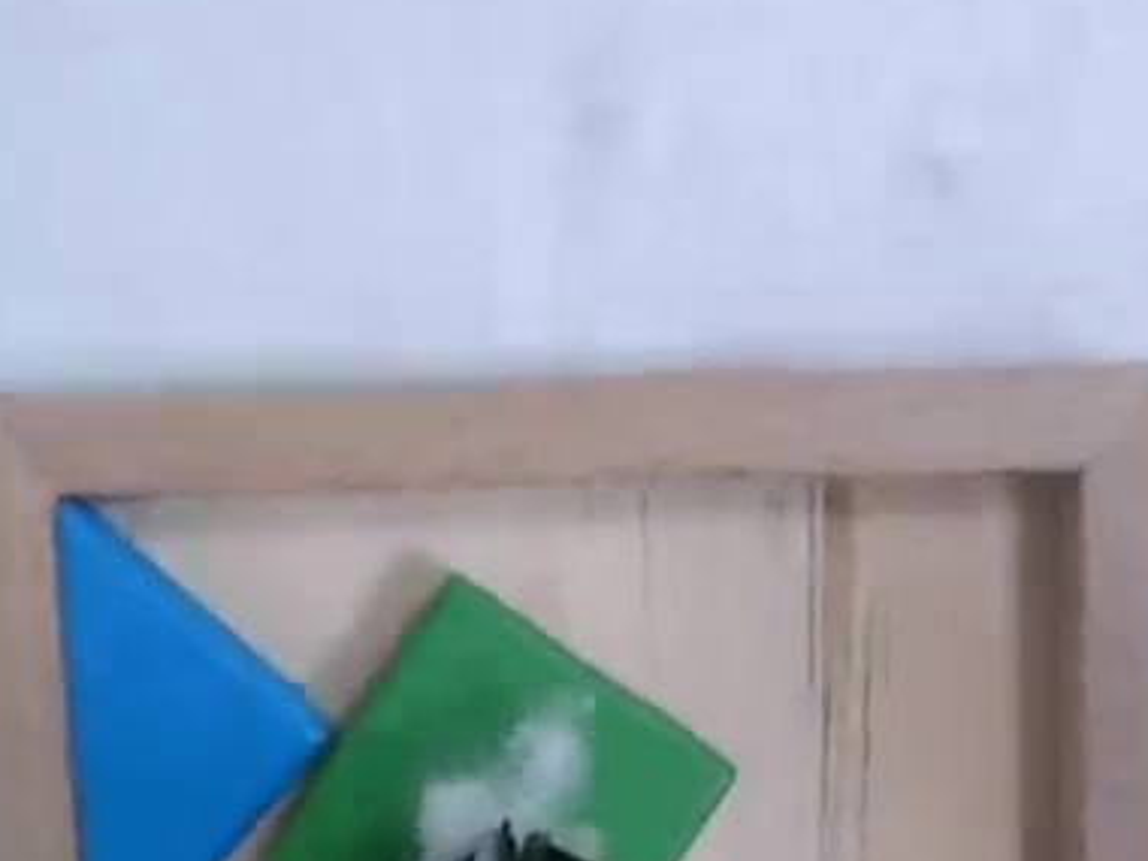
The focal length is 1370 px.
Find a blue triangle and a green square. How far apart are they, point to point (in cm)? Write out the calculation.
Blue triangle: pixel (194, 732), depth ≈ 12.8 cm
Green square: pixel (484, 723), depth ≈ 13.2 cm
Offset in the image plane ≈ 2.7 cm
Depth offset = 13.2 − 12.8 = 0.4 cm
Straight-line distance = √(offset in the image plane² + depth offset²) = √(2.7² + 0.4²) = 2.7 cm
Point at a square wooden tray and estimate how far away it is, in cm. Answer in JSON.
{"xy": [892, 581], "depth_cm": 13.3}
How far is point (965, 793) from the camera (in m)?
0.136
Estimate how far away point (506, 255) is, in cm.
13.1
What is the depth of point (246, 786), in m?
0.129
